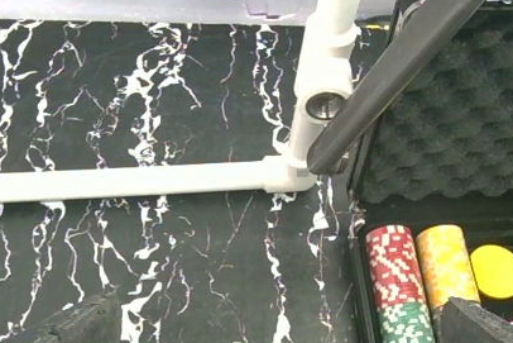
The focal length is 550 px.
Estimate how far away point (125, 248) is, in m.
0.47
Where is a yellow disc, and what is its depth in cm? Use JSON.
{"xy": [495, 263], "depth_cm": 47.5}
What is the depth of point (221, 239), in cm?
48.4
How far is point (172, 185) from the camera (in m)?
0.49
